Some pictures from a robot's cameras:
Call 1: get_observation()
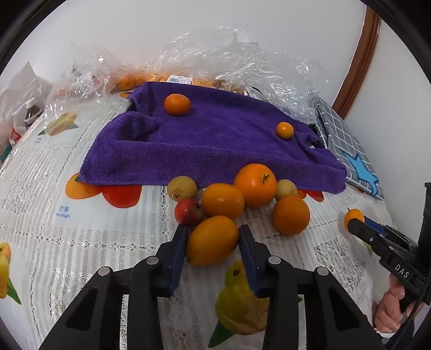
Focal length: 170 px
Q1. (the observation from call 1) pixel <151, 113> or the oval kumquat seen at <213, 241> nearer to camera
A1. the oval kumquat seen at <213, 241>

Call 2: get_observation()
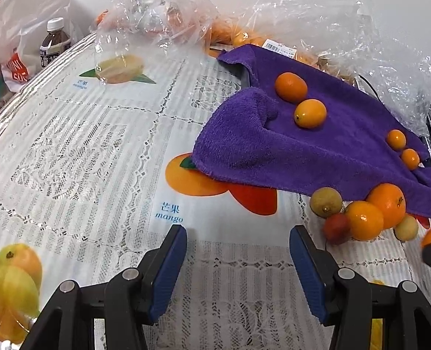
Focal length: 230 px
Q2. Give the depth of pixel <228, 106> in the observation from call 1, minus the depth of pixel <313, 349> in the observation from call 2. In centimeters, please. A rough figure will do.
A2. 21 centimetres

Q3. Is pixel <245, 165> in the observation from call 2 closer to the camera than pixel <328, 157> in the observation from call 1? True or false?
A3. true

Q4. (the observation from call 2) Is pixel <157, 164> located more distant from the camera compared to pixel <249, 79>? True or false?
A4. false

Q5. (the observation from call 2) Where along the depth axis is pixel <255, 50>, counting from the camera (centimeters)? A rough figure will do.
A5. approx. 28 centimetres

